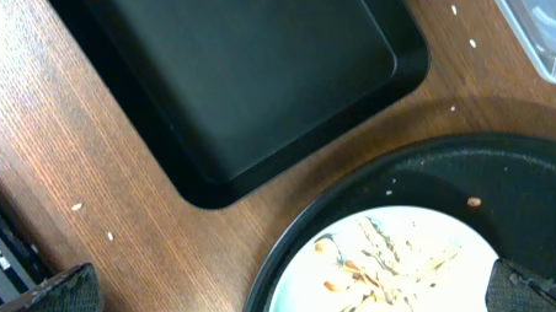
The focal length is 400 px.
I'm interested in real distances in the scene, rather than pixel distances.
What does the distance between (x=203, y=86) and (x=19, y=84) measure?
132 mm

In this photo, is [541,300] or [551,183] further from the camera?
[551,183]

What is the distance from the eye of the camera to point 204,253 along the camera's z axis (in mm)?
311

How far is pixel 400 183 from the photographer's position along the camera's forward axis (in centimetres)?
30.0

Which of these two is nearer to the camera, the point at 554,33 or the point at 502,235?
the point at 554,33

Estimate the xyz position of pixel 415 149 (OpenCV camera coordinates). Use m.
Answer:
(0.100, -0.005, 0.287)

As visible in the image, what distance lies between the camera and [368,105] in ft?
0.947

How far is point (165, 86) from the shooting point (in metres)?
0.291

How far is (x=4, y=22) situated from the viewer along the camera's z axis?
11.24 inches

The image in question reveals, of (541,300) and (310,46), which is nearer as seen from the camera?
(541,300)

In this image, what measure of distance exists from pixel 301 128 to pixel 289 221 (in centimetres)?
7.2

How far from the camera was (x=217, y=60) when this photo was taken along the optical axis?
11.35 inches

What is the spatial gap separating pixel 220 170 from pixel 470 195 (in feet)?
0.629

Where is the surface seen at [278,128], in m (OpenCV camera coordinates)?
(0.001, -0.021, 0.296)

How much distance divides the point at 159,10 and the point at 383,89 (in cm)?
17.0

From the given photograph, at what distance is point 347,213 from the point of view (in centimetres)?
30.1

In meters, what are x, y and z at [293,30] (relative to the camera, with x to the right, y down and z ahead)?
(0.011, -0.091, 0.285)

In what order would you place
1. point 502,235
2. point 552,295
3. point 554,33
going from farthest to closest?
point 502,235
point 554,33
point 552,295

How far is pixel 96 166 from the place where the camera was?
0.987 ft

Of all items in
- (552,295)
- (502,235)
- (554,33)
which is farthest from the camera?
(502,235)

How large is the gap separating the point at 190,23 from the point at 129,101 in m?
0.069

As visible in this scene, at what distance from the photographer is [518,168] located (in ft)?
0.978

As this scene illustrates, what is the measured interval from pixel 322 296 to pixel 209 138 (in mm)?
147
